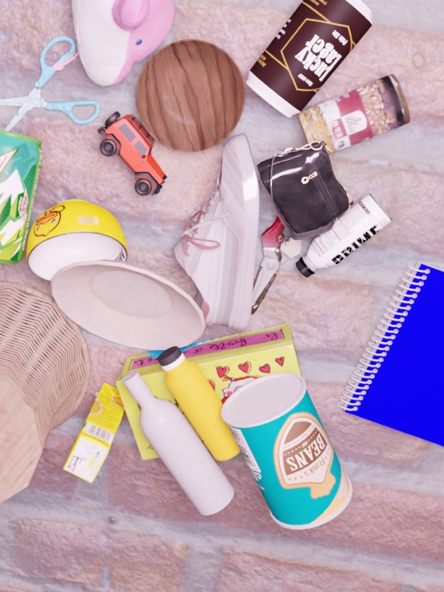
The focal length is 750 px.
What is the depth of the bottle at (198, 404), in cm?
88.0
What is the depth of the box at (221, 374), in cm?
93.8
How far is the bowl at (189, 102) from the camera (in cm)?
83.6
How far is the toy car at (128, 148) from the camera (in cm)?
85.7
